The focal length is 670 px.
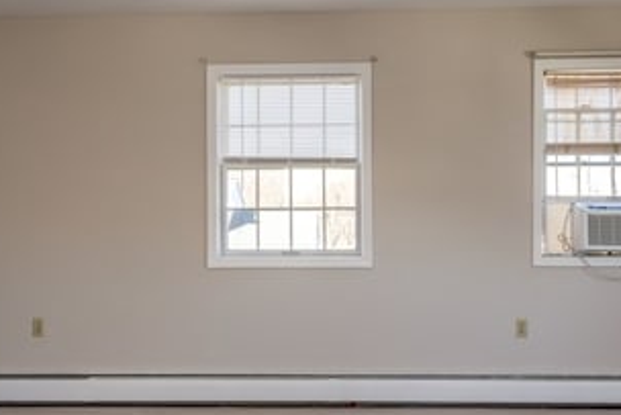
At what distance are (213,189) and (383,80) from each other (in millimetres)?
1278

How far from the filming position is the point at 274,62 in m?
4.28

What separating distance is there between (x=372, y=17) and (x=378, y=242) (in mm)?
1419

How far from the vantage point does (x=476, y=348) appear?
13.6ft

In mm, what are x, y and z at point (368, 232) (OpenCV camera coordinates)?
(372, 159, 4223)

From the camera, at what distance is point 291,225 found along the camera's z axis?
434 cm

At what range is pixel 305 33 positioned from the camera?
428 centimetres

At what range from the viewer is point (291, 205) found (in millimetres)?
4344

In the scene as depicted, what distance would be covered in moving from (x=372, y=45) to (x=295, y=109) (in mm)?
632

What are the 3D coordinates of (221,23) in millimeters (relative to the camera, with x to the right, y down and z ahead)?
(-562, -1166, 4314)

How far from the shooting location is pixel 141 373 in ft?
13.9

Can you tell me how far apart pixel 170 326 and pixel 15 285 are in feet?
3.41

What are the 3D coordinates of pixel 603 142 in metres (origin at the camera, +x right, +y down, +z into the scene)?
(1.84, -0.41, 4.16)

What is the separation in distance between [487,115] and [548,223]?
31.0 inches

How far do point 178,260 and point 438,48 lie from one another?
212cm

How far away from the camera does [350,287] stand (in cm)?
423

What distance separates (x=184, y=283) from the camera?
169 inches

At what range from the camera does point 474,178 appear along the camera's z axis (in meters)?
4.19
